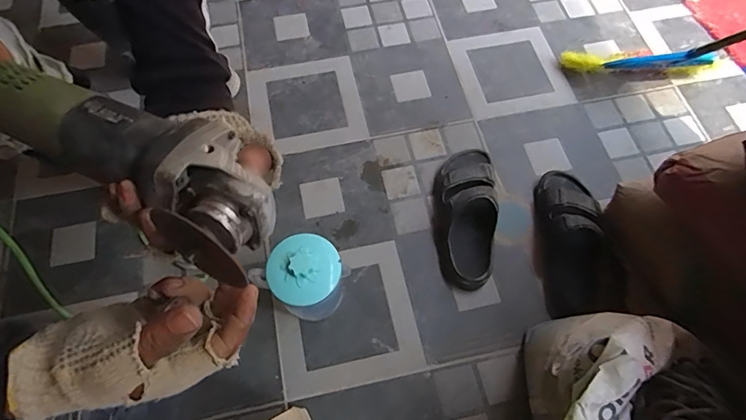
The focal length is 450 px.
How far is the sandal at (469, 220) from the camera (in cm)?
89.1
